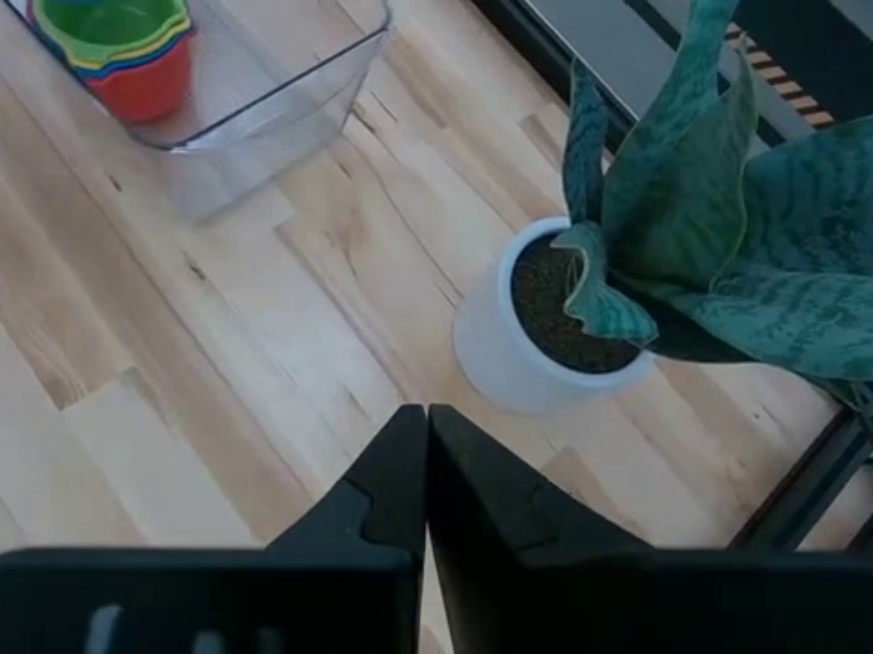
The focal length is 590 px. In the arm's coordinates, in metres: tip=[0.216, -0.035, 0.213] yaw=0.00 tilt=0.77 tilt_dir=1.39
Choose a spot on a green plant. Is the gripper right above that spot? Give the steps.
Green plant: pixel (735, 244)
Where the gripper would land: (323, 524)
Gap right in the image ≈ 0.113 m
Gap up in the image ≈ 0.073 m
Image right, in the arm's axes = (cos(yaw), sin(yaw)) = (cos(0.00), sin(0.00)) = (1.000, 0.000)
Image up, in the arm's axes = (-sin(yaw), cos(yaw)) = (0.000, 1.000)
Move = gap right × image right + gap up × image up = 0.113 × (1.000, 0.000) + 0.073 × (0.000, 1.000) = (0.113, 0.073) m
New position = tip + move = (0.216, -0.035) + (0.113, 0.073) = (0.329, 0.038) m
Distance to move = √(0.113² + 0.073²) = 0.135 m
Lined up (within 0.02 m)? 0.135 ≥ 0.02, so no
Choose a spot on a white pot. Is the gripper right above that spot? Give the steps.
White pot: pixel (524, 382)
Where the gripper would land: (323, 524)
Gap right in the image ≈ 0.100 m
Gap up in the image ≈ 0.071 m
Image right, in the arm's axes = (cos(yaw), sin(yaw)) = (cos(0.00), sin(0.00)) = (1.000, 0.000)
Image up, in the arm's axes = (-sin(yaw), cos(yaw)) = (0.000, 1.000)
Move = gap right × image right + gap up × image up = 0.100 × (1.000, 0.000) + 0.071 × (0.000, 1.000) = (0.100, 0.071) m
New position = tip + move = (0.216, -0.035) + (0.100, 0.071) = (0.316, 0.036) m
Distance to move = √(0.100² + 0.071²) = 0.123 m
Lined up (within 0.02 m)? 0.123 ≥ 0.02, so no
